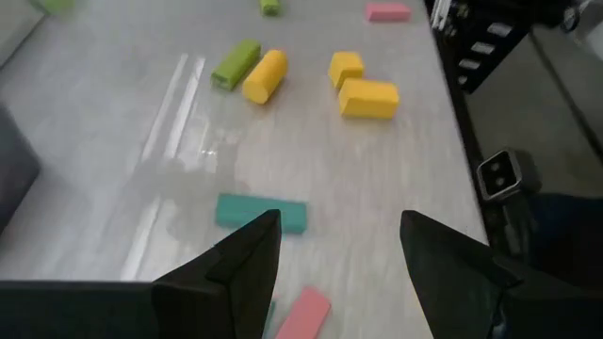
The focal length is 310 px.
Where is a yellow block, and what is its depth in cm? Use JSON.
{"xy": [260, 84], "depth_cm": 31.2}
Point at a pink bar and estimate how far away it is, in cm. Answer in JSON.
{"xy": [302, 324], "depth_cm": 22.1}
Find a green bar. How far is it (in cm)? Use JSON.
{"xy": [243, 56], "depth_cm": 35.0}
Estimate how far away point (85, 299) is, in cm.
3.7
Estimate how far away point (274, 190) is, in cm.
28.6
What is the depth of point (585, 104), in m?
1.89
